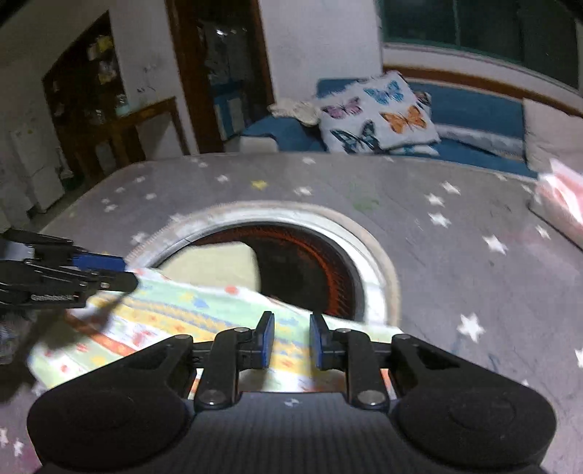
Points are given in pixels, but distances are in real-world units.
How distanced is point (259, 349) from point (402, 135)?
1.359 m

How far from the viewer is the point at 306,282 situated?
0.235 m

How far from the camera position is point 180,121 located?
216.9cm

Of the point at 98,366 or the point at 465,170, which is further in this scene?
the point at 465,170

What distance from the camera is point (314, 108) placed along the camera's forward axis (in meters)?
1.346

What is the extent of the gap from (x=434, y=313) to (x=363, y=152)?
1199mm

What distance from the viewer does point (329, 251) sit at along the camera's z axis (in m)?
0.262

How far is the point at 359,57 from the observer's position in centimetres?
139.4

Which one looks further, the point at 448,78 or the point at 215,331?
the point at 448,78

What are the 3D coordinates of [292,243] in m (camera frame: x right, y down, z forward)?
(0.001, -0.010, 0.280)

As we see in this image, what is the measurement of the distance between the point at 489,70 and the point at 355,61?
113.2 cm

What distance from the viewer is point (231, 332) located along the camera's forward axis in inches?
3.95

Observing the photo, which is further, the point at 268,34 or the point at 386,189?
the point at 268,34

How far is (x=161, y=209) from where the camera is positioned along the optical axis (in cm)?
38.2

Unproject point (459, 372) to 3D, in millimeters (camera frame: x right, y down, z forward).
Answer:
(44, 32, 56)

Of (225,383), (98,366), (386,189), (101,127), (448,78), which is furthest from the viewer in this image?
(101,127)

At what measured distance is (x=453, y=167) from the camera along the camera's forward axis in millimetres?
372

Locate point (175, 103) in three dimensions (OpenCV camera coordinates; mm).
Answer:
(-1054, -1358, 2044)

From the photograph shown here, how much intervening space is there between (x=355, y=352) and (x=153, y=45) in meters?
2.789

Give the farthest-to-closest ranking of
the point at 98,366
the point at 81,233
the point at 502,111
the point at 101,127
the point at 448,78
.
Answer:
the point at 101,127 > the point at 448,78 > the point at 502,111 > the point at 81,233 > the point at 98,366

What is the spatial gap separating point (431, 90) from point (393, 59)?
0.622 metres

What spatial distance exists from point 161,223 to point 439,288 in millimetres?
346

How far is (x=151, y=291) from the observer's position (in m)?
0.220
